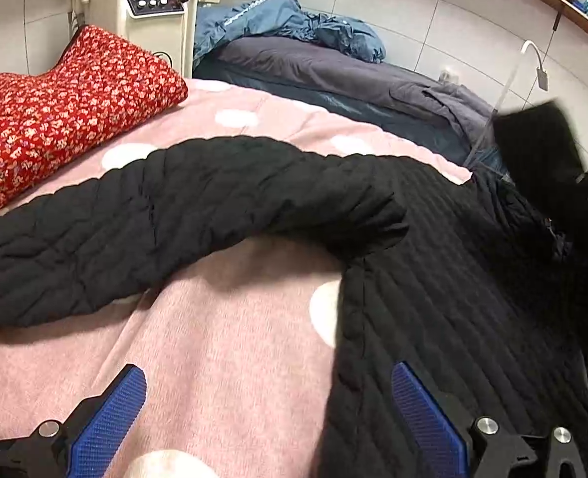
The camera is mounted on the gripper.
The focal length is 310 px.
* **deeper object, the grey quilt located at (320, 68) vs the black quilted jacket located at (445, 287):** the grey quilt
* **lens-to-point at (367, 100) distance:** 37.5 inches
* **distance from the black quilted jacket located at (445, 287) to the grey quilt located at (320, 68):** 40.6 inches
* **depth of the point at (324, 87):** 40.5 inches
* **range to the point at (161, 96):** 15.5 inches
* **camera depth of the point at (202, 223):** 7.7 inches
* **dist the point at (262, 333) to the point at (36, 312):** 6.4 inches
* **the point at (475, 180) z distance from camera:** 17.7 inches
